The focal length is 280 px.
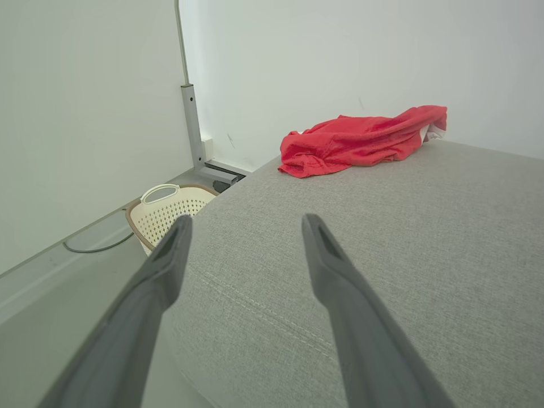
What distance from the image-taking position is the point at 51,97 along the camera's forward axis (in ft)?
1.870

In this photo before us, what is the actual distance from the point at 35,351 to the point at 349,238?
662 millimetres

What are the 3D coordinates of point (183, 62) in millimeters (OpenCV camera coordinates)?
(-285, -457, 863)

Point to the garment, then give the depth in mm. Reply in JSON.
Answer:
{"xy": [362, 139], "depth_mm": 409}

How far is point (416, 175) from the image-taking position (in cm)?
38.1

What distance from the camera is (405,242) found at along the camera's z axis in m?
0.282

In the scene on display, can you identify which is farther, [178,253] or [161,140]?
[161,140]

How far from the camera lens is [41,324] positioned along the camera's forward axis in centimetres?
54.3

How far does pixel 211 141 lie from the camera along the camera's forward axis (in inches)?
40.59

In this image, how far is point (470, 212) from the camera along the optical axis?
311mm

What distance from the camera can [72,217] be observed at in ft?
2.207

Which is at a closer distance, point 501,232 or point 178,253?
point 178,253

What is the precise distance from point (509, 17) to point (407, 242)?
0.555 meters

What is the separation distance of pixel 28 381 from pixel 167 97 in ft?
2.623

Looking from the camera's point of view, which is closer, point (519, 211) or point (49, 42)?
point (519, 211)

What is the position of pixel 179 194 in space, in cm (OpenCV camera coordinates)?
(-27.2, -3.0, 78.1)

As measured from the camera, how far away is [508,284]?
0.239 metres

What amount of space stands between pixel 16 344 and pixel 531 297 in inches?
32.79
